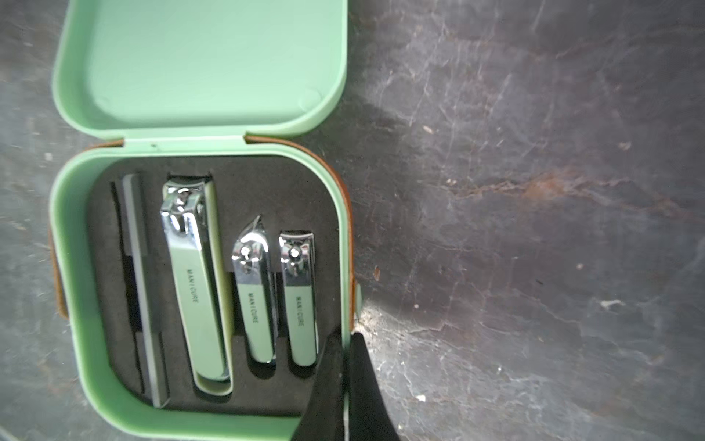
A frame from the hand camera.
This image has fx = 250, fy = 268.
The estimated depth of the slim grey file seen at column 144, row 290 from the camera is 94 millimetres.
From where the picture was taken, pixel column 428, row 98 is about 113 millimetres away.
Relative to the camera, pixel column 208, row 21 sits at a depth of 92 millimetres.
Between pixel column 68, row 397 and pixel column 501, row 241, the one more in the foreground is pixel column 501, row 241.
